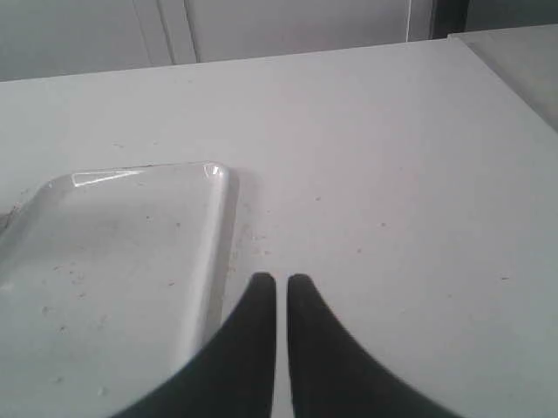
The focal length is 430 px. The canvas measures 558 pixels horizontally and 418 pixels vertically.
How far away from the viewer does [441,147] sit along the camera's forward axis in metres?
0.461

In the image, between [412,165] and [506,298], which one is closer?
[506,298]

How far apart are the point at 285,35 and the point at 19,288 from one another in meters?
0.689

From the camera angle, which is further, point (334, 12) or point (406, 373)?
point (334, 12)

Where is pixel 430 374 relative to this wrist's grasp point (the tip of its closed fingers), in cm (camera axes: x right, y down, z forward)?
(9.2, 7.9, 14.0)

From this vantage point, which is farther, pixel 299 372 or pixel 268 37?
pixel 268 37

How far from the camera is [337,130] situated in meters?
0.512

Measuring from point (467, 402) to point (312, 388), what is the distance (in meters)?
0.229

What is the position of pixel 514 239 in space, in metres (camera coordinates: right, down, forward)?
(0.189, 0.040, 0.346)

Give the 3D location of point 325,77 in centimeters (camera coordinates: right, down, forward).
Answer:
(7.1, -16.6, 63.8)

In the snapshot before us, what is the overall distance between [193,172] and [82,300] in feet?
0.585

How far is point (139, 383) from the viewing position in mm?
272

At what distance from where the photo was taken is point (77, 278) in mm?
352

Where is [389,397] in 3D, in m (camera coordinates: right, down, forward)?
(0.015, 0.029, 0.060)

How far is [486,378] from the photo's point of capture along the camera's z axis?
255mm

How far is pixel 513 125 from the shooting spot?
0.483 m

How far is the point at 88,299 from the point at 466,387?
26.9 cm

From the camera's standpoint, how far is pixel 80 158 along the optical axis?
50.8 cm

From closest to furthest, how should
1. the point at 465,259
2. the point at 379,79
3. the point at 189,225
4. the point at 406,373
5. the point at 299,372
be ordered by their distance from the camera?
the point at 299,372, the point at 406,373, the point at 465,259, the point at 189,225, the point at 379,79

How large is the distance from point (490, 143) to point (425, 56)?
0.860ft

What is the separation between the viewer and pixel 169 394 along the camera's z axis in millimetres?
61

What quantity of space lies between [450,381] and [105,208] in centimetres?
33.5

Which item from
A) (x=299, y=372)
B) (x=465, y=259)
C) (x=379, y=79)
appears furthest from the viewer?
(x=379, y=79)

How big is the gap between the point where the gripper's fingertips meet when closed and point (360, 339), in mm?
184

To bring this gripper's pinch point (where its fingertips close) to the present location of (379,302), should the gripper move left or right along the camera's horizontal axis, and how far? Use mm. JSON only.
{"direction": "right", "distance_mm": 73}

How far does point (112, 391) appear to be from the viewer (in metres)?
0.269

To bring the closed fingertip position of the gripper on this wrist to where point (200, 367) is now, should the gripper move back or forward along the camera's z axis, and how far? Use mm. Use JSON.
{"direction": "back", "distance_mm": 51}
